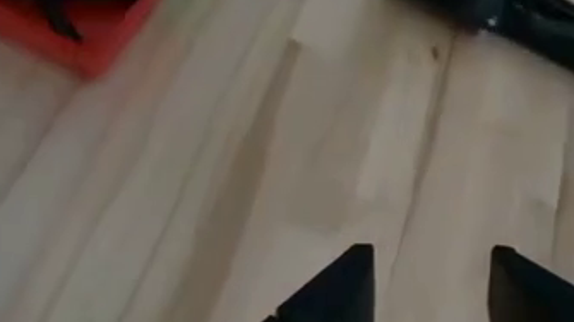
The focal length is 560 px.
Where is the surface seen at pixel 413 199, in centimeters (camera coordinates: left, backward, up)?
(-10.3, -44.0, -3.1)

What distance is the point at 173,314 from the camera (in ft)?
1.209

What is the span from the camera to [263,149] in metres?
0.429

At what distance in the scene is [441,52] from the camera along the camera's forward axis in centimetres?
51.1

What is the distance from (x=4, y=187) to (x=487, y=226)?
0.349 m

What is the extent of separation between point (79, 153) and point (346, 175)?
7.36 inches

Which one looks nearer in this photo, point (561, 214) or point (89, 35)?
point (89, 35)

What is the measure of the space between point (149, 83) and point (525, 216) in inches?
12.75

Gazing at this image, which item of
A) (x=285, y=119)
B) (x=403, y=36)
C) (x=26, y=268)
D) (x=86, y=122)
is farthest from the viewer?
(x=403, y=36)

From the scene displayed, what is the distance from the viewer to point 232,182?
1.358ft

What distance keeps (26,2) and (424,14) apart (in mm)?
326

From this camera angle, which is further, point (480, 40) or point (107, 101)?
point (480, 40)

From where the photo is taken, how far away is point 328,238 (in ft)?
1.351

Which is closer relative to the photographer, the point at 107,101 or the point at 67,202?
the point at 67,202

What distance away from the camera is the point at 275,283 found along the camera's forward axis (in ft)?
1.279

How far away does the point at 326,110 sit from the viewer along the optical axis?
0.456 metres

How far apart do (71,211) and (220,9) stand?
7.80 inches

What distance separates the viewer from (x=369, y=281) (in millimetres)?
93

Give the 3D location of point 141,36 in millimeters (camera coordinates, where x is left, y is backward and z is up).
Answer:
(106, -445, 93)

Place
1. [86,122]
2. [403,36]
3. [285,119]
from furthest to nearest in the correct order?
[403,36] → [285,119] → [86,122]

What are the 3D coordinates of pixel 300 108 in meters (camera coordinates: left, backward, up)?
(-0.013, -0.452, 0.042)

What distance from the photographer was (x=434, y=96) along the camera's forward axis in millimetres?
487

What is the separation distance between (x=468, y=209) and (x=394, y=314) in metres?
0.114
